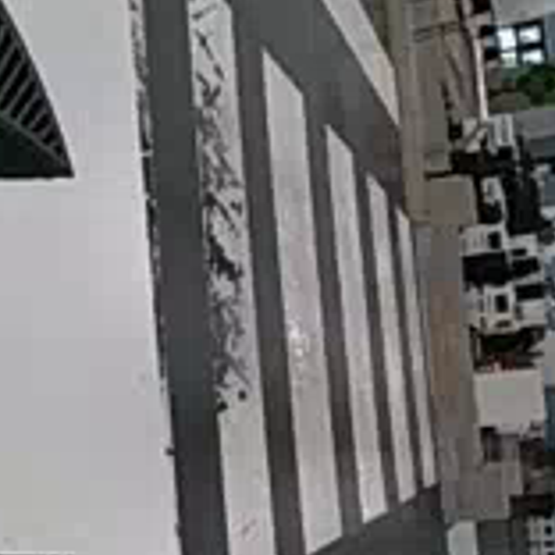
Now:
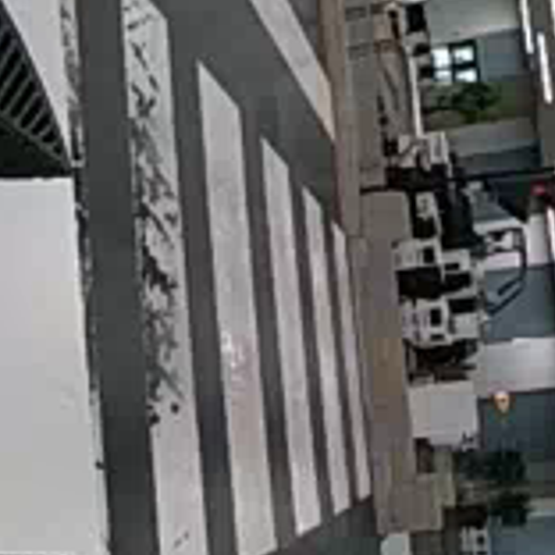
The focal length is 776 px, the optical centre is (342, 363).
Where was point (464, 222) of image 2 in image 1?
[531, 206]
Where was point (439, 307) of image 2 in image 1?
[505, 293]
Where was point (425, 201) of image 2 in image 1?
[491, 185]
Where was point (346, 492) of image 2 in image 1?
[412, 481]
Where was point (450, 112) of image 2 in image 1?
[516, 94]
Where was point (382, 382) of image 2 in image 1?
[448, 370]
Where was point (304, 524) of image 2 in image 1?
[370, 512]
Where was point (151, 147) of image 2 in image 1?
[217, 136]
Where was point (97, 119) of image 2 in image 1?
[164, 108]
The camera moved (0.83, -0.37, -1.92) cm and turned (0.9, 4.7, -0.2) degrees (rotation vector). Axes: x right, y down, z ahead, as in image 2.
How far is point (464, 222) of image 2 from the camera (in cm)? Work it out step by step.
In image 1: (531, 206)
Lens distortion: small
Corrected for the turn = (531, 206) rotated by (-0.9, -4.7, 0.2) degrees = (465, 222)
Shift in x = 465 - 464 = 1 px, too small to triangulate
Depth ≈ 1035.1 cm
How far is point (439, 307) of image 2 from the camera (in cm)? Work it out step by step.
In image 1: (505, 293)
Lens distortion: small
Corrected for the turn = (505, 293) rotated by (-0.9, -4.7, 0.2) degrees = (440, 307)
Shift in x = 440 - 439 = 1 px, too small to triangulate
Depth ≈ 935.4 cm
